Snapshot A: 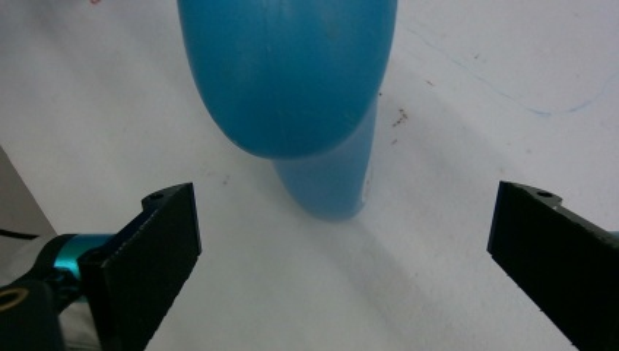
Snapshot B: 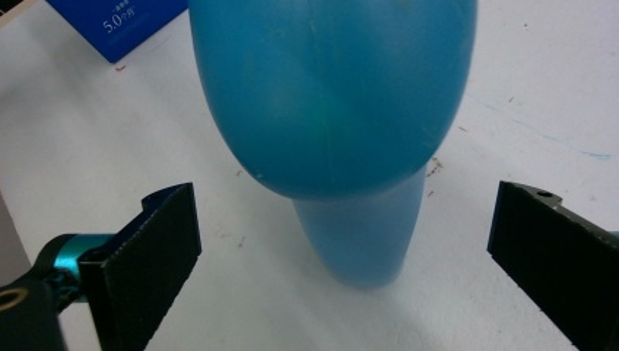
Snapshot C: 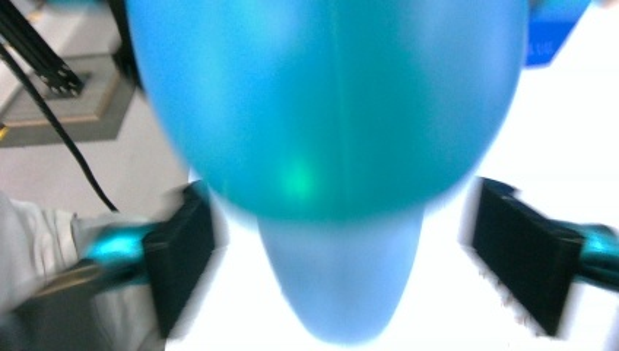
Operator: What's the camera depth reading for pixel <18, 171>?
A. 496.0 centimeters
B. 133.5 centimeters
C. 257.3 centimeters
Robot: B.
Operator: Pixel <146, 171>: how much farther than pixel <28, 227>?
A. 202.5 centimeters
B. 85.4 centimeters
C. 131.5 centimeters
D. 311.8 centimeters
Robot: B.
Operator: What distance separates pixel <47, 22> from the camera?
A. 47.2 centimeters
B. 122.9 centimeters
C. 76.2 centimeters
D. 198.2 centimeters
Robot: D.
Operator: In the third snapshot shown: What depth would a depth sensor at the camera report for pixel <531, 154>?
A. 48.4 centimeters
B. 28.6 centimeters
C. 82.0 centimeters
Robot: B.
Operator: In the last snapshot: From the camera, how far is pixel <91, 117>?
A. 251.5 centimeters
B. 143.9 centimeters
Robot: B.
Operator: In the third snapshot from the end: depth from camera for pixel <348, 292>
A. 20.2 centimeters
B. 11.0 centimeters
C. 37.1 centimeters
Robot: A.
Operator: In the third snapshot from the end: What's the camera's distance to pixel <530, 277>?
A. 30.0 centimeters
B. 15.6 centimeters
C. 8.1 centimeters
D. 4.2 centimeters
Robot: C.
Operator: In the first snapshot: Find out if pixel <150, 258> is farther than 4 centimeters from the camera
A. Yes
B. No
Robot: A.
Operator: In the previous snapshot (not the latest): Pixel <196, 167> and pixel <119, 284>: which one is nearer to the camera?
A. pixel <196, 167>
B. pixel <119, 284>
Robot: B.
